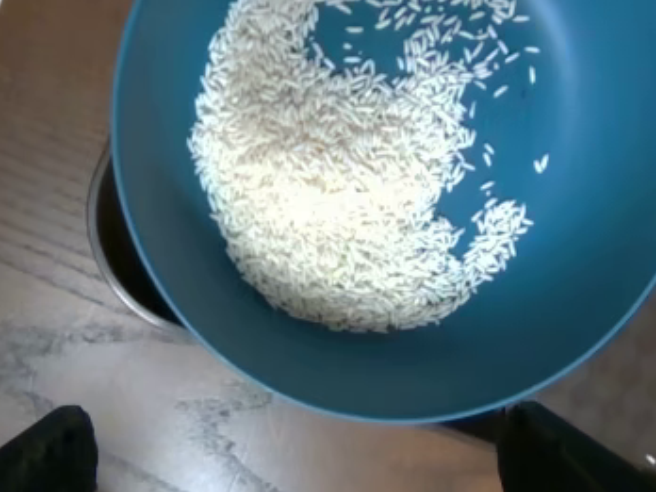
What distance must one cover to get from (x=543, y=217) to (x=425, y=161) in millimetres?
56

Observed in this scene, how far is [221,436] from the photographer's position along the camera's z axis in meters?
0.268

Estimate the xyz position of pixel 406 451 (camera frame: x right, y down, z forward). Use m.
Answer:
(0.035, 0.093, 0.283)

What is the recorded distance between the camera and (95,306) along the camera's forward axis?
0.813 ft

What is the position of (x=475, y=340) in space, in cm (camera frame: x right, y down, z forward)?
(5.8, 3.7, 24.7)

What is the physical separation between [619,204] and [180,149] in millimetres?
166

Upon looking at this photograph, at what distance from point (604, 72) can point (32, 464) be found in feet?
0.767

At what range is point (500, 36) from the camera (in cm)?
24.0

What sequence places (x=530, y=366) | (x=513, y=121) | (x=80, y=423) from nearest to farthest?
(x=80, y=423)
(x=530, y=366)
(x=513, y=121)

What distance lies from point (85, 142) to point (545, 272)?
0.190 metres

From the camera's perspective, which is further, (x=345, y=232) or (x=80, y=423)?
(x=345, y=232)

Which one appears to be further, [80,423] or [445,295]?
[445,295]

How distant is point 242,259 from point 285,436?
87 millimetres

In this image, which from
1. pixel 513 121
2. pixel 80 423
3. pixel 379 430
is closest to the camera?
pixel 80 423

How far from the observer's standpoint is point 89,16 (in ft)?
0.732

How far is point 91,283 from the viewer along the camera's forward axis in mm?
245

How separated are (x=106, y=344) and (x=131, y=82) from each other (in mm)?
117

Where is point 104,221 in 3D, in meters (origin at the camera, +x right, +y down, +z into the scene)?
(-0.089, -0.010, 0.239)

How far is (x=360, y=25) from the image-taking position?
231mm

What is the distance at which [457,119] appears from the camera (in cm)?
24.5

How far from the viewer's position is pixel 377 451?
0.281 meters

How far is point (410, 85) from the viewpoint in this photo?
23.8 cm
